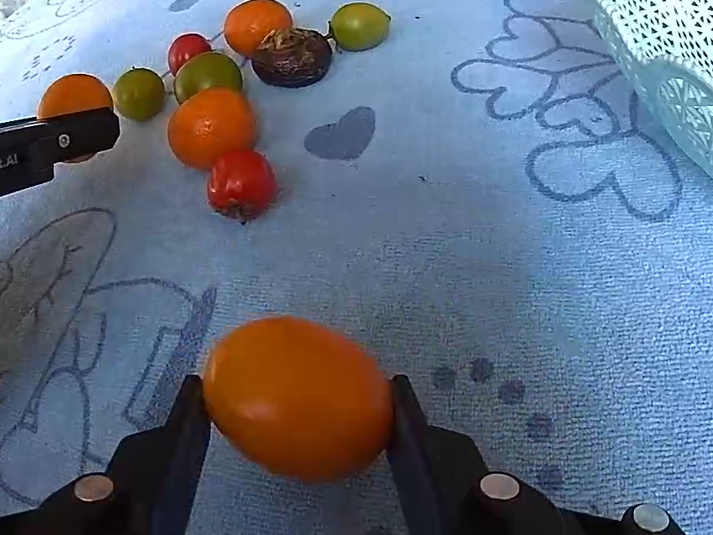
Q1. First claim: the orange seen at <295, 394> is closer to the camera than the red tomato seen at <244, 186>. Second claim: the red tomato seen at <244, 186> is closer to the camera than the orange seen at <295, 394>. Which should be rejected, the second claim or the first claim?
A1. the second claim

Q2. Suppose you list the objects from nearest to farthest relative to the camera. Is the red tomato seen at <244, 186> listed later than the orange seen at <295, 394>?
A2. yes

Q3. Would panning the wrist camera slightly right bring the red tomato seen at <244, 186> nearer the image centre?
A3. no

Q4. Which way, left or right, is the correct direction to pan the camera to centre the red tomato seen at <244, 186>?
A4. left

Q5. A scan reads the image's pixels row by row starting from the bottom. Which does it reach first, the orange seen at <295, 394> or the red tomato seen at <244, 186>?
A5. the orange

